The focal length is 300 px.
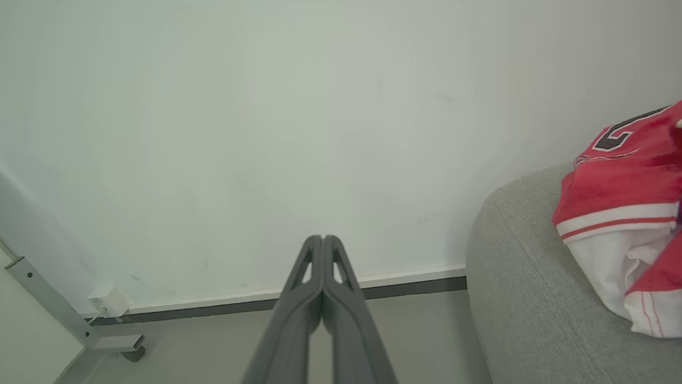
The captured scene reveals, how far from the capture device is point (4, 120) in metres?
0.62

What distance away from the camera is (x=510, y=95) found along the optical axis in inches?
19.53

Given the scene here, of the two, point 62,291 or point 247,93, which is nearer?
point 247,93

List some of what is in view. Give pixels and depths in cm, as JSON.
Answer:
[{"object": "seat", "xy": [545, 324], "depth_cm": 24.5}, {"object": "clothing", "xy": [642, 208], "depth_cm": 20.6}]

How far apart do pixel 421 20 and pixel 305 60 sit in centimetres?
18.6

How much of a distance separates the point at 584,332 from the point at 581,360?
21mm

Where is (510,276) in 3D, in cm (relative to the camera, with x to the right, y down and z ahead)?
(18.0, 9.0, 31.2)

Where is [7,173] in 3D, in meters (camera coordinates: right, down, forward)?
(-0.863, -0.055, 0.689)

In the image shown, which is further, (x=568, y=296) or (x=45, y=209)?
(x=45, y=209)

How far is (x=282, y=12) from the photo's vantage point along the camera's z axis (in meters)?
0.48

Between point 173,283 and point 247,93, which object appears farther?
point 173,283

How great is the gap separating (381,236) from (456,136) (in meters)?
0.25

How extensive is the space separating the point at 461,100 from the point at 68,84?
2.464ft

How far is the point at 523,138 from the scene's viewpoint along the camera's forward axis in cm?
52.2

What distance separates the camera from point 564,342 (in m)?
0.22

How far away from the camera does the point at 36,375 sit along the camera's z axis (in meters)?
0.60

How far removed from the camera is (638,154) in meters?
0.25

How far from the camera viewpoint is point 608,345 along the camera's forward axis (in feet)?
0.64
